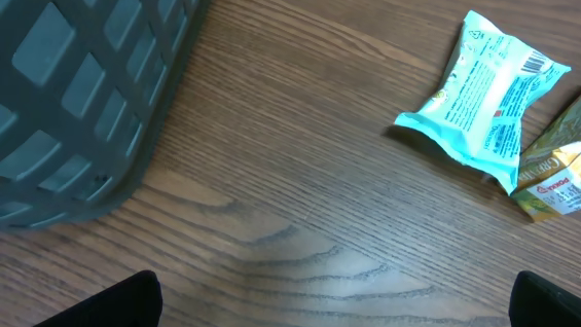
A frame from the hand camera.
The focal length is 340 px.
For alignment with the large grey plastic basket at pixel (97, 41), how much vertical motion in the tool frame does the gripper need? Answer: In the gripper frame, the vertical correction needed to align with the large grey plastic basket is 6.2 centimeters up.
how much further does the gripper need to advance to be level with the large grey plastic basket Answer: In the pointing direction, the distance still to close between the jaws and the large grey plastic basket is 5.9 centimeters.
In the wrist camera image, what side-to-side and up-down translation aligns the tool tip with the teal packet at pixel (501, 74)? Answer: In the plane at right angles to the fingers, the tool must move to align with the teal packet by 12.0 centimeters to the right and 3.2 centimeters up.
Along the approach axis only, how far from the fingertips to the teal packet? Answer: To be level with the teal packet, the gripper must still advance 16.8 centimeters.
